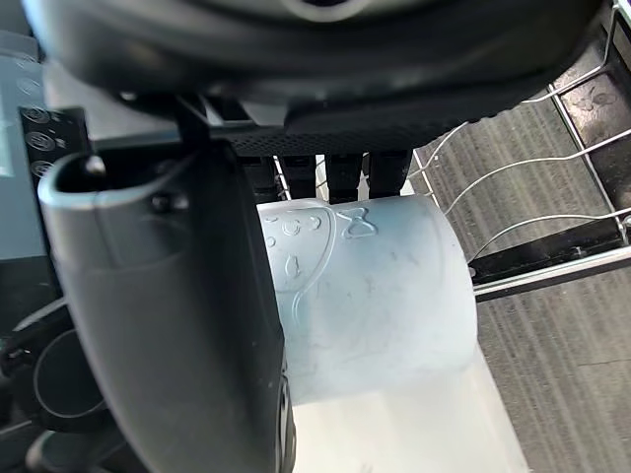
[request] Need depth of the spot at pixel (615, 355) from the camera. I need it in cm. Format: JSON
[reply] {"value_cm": 51.4}
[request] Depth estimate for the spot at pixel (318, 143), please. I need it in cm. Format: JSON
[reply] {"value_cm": 7.2}
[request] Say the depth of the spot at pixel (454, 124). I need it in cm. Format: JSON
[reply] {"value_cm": 6.4}
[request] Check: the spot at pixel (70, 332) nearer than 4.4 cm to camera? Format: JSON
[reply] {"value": false}
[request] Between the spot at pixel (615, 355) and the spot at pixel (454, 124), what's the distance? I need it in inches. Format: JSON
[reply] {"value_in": 27.7}
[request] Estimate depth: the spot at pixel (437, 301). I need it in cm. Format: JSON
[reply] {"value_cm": 9.3}
